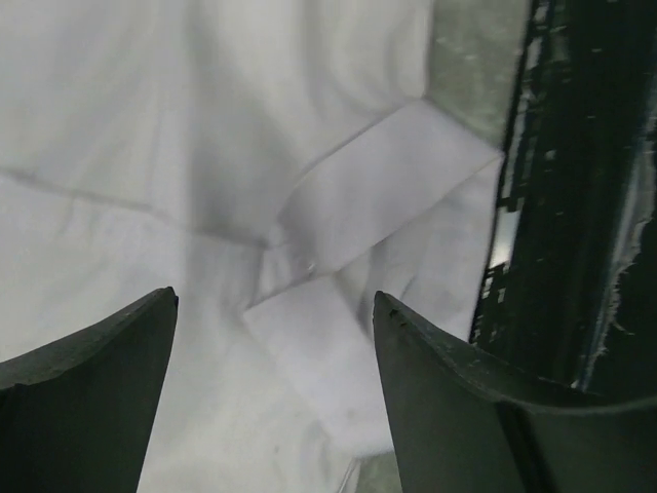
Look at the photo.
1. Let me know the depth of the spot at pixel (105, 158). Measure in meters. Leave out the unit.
0.217
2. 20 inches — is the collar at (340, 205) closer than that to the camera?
yes
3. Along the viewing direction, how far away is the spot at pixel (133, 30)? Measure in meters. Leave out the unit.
0.210
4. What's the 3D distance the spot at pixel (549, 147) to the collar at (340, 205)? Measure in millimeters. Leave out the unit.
111
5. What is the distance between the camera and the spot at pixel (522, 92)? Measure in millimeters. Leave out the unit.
229
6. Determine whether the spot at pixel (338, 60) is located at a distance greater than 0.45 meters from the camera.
no
